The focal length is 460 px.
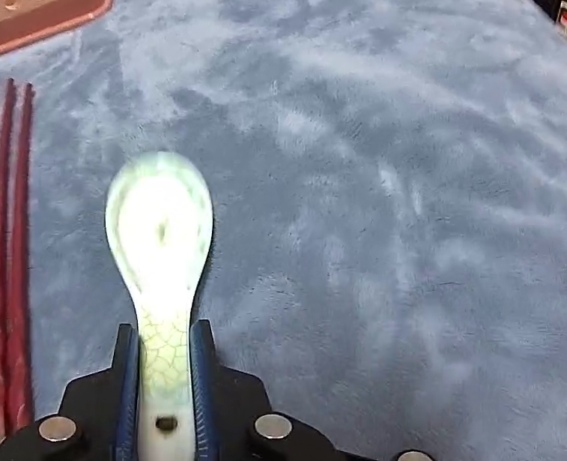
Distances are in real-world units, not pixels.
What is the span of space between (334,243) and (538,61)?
0.531 feet

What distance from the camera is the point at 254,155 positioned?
180 millimetres

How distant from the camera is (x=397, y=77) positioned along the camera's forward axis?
199 mm

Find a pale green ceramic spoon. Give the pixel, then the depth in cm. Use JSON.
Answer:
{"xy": [160, 223], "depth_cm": 15.3}

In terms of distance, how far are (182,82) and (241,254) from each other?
97 millimetres

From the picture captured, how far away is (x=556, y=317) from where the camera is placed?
0.138 meters

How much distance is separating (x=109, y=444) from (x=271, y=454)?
0.090ft

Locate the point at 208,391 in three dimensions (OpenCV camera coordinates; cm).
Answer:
(-1.4, 3.2, 8.8)

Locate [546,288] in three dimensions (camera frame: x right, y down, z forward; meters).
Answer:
(0.094, 0.020, 0.144)

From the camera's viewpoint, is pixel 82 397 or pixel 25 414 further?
pixel 25 414

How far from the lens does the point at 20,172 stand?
0.595 ft

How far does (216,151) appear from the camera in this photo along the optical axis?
0.182m

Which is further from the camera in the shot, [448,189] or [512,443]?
[448,189]

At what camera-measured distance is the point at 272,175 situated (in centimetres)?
17.5

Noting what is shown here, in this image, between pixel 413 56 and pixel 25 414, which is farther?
pixel 413 56

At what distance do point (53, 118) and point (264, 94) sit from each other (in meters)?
0.103

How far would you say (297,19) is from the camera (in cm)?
22.9

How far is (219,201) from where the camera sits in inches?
6.65
